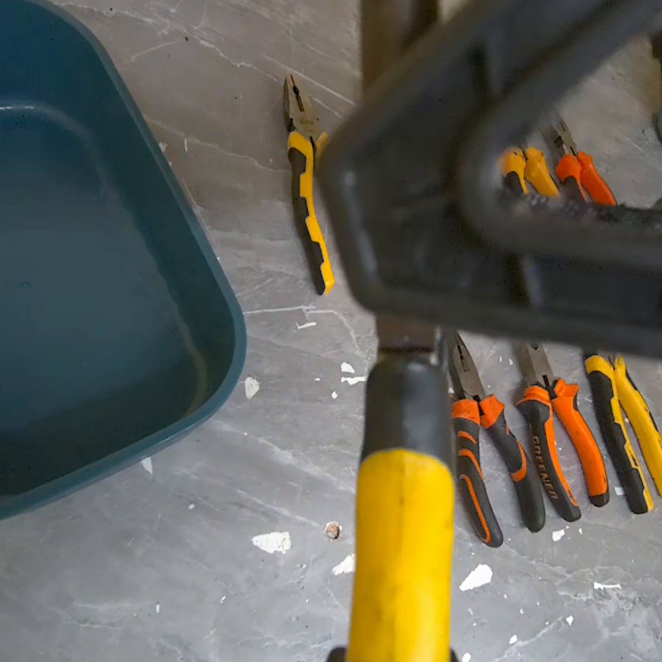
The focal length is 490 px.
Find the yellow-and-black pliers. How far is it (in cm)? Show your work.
Pixel: (306, 135)
Edge pixels: (305, 95), (315, 290)
Size in the image = √((315 − 305)² + (290 − 95)²) = 195 px
Actual size ≈ 15.0 cm
Depth = focal length × actual size / size in the image = 490 × 15.0 / 195 = 37.7 cm
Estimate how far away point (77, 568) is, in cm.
24.5
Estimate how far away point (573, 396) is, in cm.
38.3
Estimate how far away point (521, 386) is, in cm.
39.1
